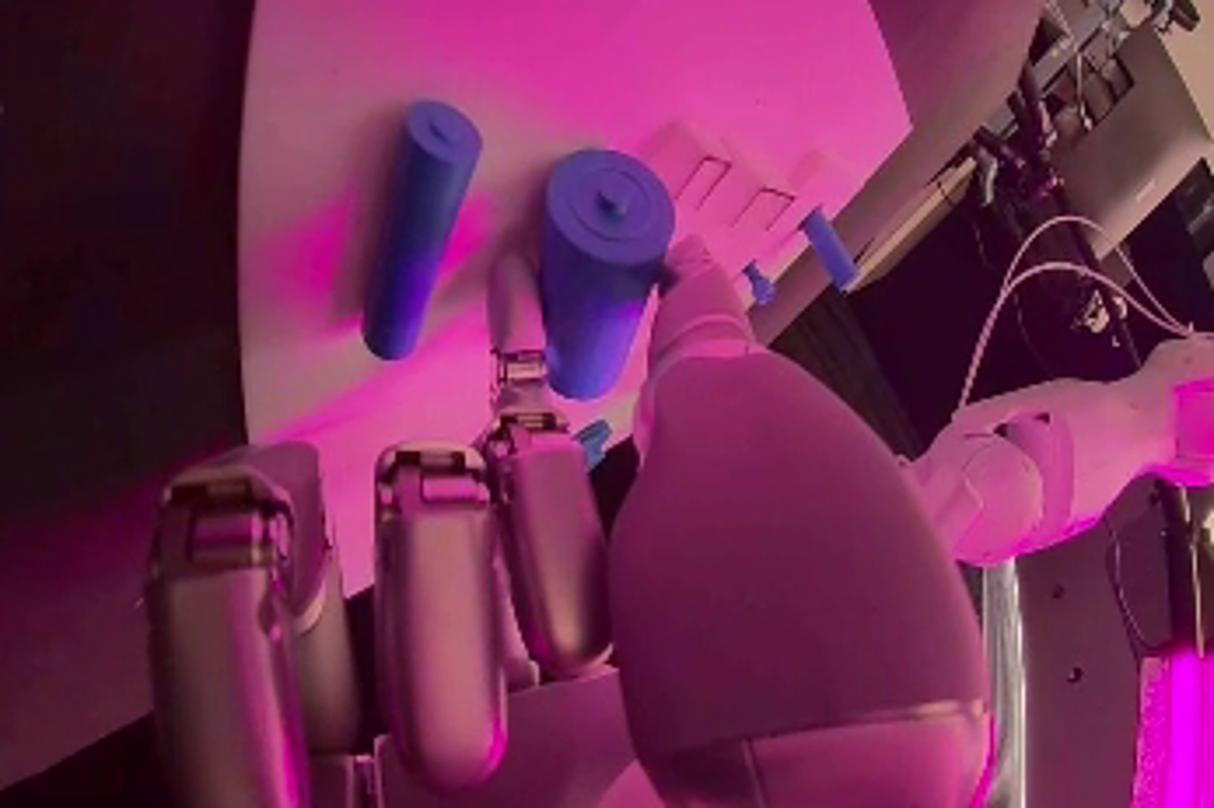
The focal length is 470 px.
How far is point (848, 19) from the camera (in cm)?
13.6
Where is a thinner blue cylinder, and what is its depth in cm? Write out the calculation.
Position in the image: (418, 232)
Edge pixels: (384, 359), (448, 105)
Size in the image = √((448 - 384)² + (359 - 105)²) = 262 px
Physical size ≈ 4.9 cm
Distance = focal length · physical size / size in the image = 470 · 4.9 / 262 = 8.8 cm
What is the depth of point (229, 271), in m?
0.07
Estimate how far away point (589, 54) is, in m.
0.09
